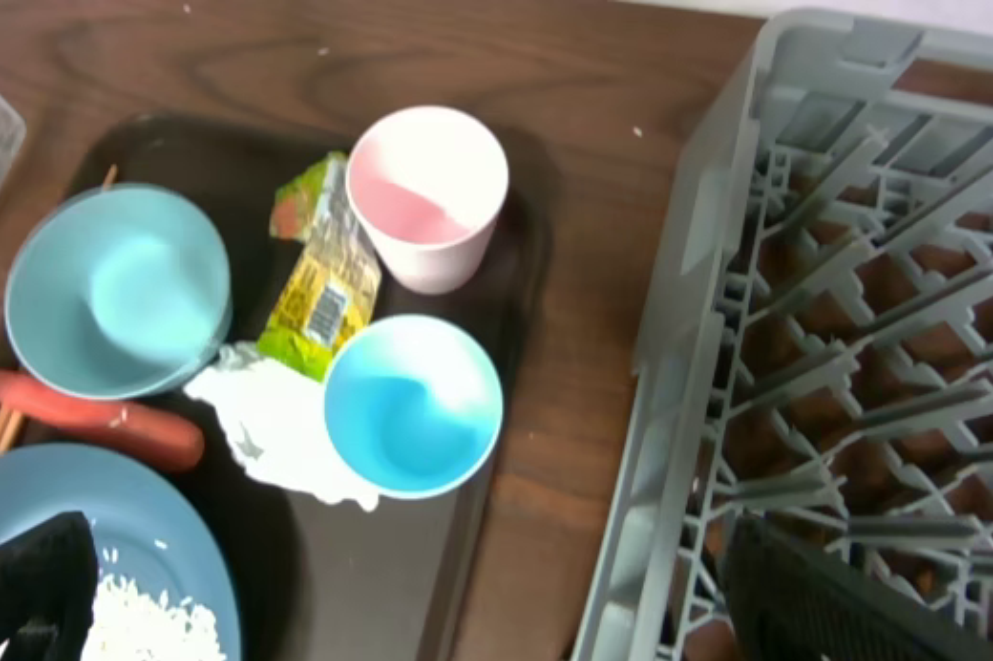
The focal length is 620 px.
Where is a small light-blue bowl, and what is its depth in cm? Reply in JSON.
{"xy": [115, 297], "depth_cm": 36.3}
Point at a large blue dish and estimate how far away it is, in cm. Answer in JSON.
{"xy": [48, 478], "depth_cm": 31.1}
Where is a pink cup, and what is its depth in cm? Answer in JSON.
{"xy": [426, 165], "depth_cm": 32.0}
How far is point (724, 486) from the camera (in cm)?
30.2
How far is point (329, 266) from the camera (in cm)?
31.9
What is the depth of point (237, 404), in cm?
32.9
